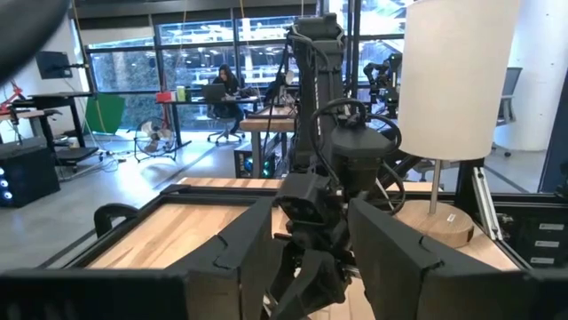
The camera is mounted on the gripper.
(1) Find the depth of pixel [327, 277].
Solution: 0.26m.
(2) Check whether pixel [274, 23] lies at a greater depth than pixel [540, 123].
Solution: Yes.
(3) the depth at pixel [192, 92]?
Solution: 4.20m.
